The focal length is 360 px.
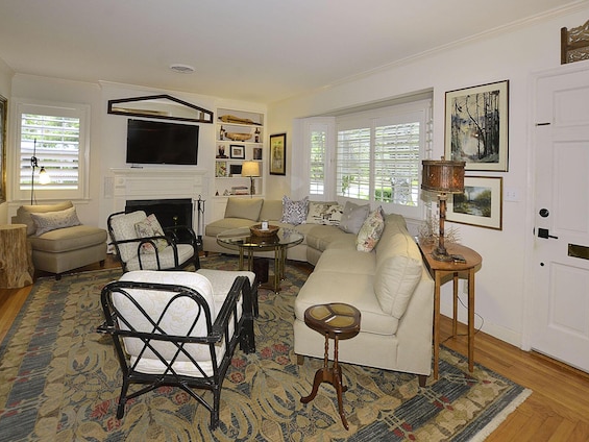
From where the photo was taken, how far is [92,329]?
3238mm

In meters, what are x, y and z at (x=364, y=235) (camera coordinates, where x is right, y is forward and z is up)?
(0.83, 4.23, -0.17)

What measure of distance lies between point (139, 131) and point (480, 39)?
5041 millimetres

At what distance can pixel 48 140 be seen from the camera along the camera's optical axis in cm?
541

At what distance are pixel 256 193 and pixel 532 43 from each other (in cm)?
537

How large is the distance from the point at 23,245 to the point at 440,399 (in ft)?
15.7

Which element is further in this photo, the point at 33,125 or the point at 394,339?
the point at 33,125

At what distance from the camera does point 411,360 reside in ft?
7.95

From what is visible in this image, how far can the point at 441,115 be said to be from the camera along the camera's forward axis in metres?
3.71

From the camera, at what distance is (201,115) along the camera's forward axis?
657cm

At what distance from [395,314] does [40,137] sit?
566 cm

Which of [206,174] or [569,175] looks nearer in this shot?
[569,175]

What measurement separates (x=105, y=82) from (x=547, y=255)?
6183 mm

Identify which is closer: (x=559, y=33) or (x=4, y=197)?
(x=559, y=33)

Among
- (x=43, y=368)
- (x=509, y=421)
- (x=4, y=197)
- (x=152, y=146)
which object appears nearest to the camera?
(x=509, y=421)

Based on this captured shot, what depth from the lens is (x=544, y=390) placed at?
245cm

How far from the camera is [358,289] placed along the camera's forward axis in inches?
111

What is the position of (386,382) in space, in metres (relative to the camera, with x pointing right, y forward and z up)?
(0.65, 2.51, -1.13)

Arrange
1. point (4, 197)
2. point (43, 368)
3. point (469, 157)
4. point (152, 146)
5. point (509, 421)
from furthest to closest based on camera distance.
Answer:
point (152, 146) > point (4, 197) > point (469, 157) > point (43, 368) > point (509, 421)

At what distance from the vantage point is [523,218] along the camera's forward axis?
3.03 m

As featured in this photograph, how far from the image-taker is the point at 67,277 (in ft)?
15.5

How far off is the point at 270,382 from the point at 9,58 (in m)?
5.07

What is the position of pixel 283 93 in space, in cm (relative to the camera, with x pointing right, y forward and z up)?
(-20, 615, 220)
